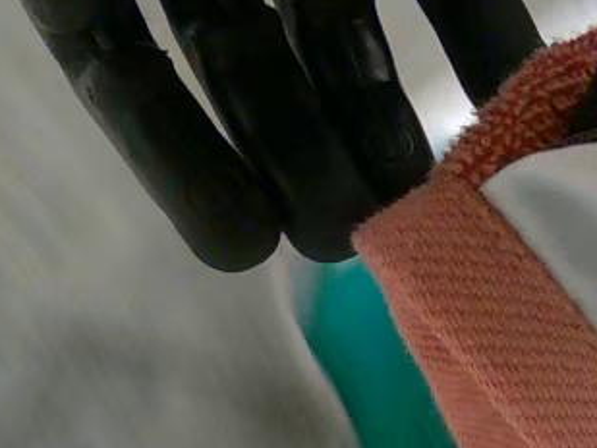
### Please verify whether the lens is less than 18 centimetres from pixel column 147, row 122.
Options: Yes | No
Yes

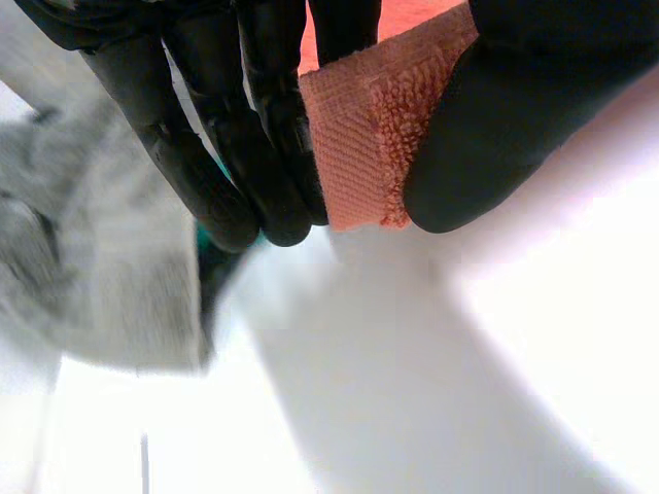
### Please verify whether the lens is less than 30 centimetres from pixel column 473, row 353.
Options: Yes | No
Yes

